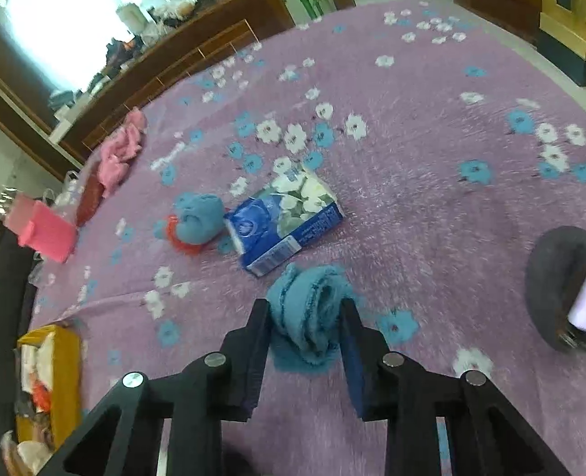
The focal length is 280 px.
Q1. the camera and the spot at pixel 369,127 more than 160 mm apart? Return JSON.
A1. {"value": true}

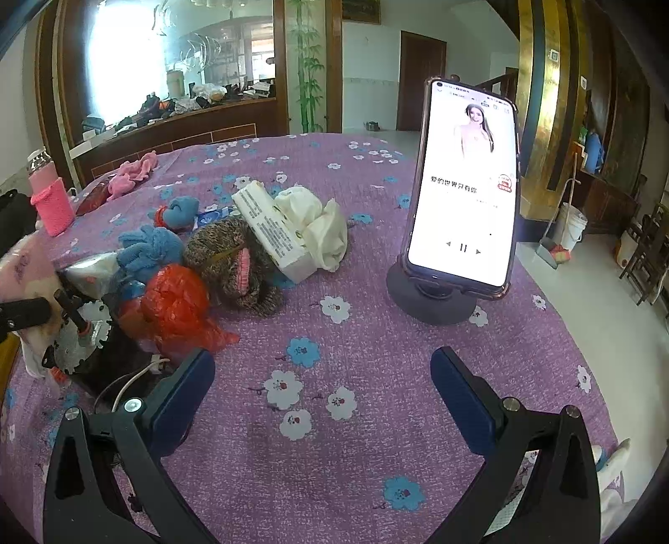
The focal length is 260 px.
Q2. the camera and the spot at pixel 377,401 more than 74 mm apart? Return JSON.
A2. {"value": true}

